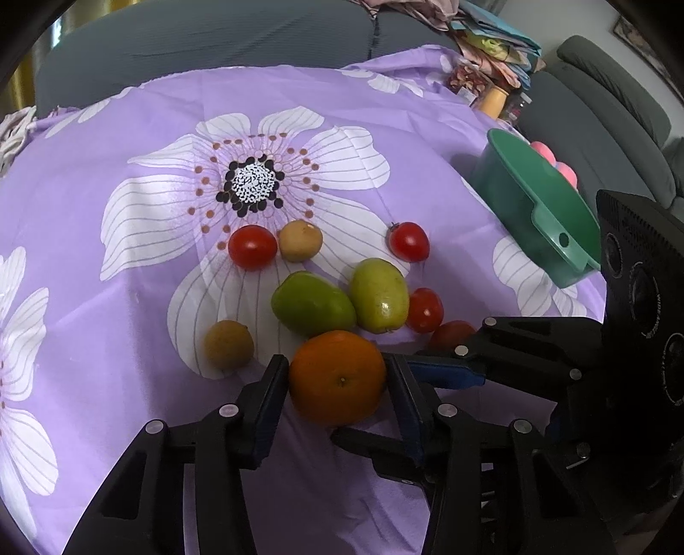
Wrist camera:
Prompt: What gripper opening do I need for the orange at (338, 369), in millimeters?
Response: Roughly 40 mm.

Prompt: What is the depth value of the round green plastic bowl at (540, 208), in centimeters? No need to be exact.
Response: Roughly 15 cm.

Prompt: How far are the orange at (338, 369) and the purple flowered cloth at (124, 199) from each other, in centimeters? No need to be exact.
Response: Roughly 17 cm.

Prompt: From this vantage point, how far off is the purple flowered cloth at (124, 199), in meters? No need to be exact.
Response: Roughly 0.12 m.

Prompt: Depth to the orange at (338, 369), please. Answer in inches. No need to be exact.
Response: Roughly 4 in.

